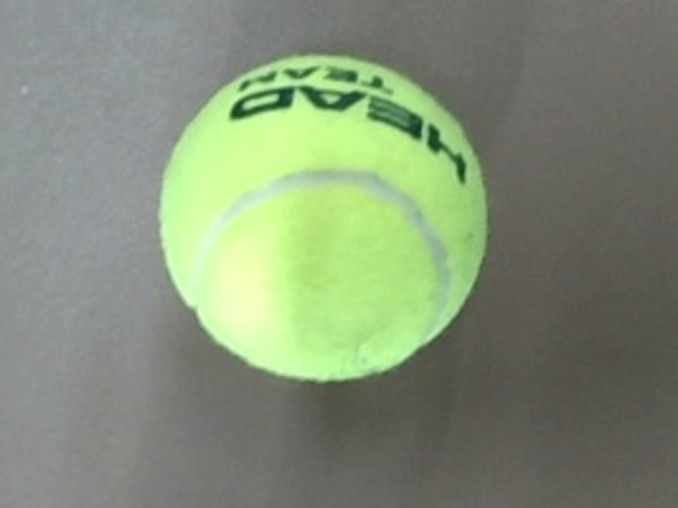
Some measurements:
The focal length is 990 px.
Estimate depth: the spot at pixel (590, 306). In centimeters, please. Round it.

23 centimeters

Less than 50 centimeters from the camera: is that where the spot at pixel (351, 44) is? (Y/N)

Y

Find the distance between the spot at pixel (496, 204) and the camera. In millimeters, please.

229 millimeters

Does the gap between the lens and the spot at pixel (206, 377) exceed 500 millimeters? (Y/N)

N

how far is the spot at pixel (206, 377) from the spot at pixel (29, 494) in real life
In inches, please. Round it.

2 inches

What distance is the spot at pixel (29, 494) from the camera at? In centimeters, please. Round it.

23 centimeters

